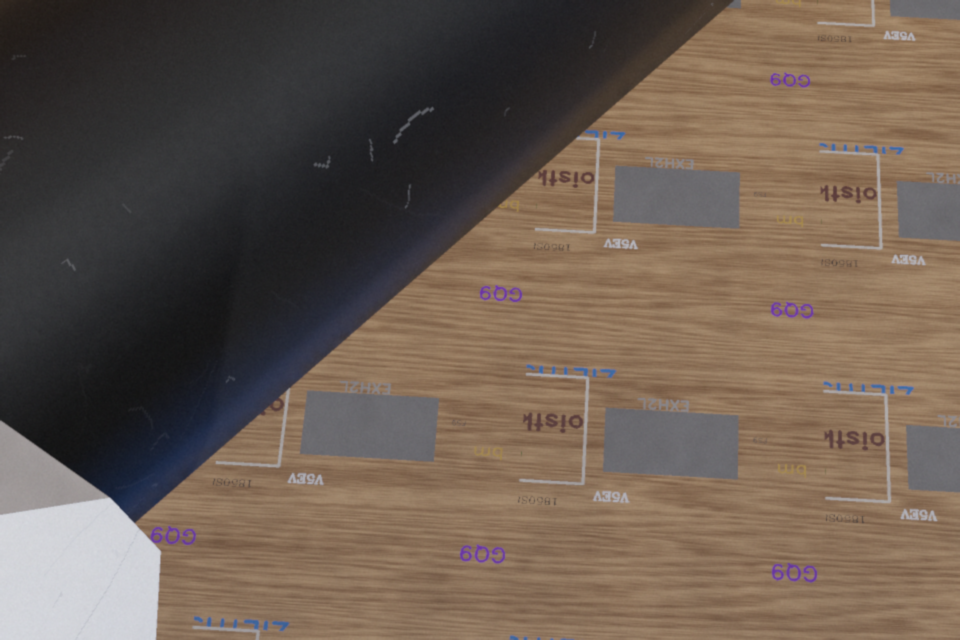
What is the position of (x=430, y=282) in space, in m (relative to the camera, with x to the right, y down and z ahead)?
(-0.036, -0.027, 1.705)

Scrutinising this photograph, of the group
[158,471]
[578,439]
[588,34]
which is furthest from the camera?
[578,439]

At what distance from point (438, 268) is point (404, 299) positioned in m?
0.036

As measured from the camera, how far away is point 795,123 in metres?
1.784

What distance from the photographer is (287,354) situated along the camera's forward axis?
0.351m

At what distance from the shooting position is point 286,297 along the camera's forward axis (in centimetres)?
34.4

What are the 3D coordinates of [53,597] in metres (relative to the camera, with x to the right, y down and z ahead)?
(-0.050, 0.032, 0.274)

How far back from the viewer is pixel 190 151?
12.94 inches

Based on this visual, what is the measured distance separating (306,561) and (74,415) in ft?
4.226

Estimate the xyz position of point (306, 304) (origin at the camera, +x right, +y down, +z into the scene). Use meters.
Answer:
(-0.026, -0.002, 0.350)

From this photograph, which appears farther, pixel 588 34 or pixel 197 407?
pixel 588 34

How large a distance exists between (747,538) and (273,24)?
127.8cm

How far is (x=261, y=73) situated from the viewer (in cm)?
34.3

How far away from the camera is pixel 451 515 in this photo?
5.261 ft

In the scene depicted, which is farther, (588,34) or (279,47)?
(588,34)

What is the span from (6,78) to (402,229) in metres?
0.072

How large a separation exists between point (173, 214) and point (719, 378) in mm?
1357

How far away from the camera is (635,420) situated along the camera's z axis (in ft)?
5.394

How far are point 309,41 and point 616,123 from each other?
1441 millimetres

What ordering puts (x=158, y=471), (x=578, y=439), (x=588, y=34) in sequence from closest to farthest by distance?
1. (x=158, y=471)
2. (x=588, y=34)
3. (x=578, y=439)

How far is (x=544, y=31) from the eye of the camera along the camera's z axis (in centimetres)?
39.3

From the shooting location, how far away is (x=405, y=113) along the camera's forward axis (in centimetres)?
36.3
